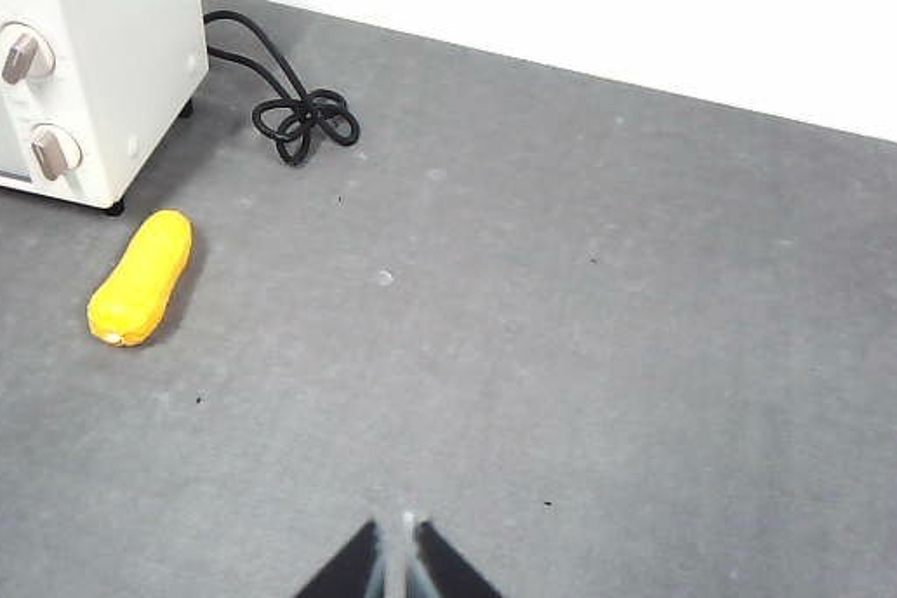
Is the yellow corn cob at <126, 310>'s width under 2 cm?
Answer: no
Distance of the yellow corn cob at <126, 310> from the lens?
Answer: 534 mm
